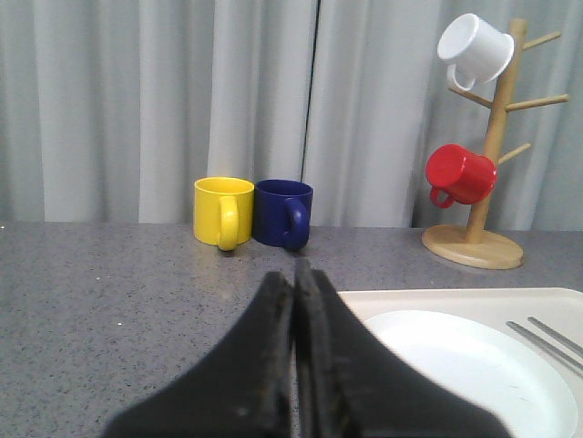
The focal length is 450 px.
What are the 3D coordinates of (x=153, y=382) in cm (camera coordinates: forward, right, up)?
(36.9, -11.4, -15.0)

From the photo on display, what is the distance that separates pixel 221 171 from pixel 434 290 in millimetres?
361

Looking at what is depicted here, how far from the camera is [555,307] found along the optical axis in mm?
548

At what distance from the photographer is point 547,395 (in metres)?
0.38

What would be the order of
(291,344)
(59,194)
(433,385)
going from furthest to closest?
(59,194) → (291,344) → (433,385)

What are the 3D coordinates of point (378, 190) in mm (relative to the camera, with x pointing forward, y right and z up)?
(753, 145, 14)

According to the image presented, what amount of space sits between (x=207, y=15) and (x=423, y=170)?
1.390 ft

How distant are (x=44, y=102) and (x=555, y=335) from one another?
709 mm

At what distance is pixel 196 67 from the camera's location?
67.8 cm

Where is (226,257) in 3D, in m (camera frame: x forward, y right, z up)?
(0.606, -0.090, -0.080)

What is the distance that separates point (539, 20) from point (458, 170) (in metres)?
0.32

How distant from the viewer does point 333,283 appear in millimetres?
563

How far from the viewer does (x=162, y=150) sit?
68.1 cm

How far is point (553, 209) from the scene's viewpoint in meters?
0.84

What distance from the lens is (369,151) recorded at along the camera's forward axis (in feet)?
2.40

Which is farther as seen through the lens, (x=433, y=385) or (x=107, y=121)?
(x=107, y=121)

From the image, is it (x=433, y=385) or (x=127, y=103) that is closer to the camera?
(x=433, y=385)

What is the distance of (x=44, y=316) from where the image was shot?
1.466ft

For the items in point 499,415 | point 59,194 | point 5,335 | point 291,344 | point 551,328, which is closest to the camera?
point 291,344

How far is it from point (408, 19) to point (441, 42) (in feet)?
0.31

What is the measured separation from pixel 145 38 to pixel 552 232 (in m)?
0.77

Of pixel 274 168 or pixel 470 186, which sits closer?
pixel 470 186

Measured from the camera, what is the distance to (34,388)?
0.35m
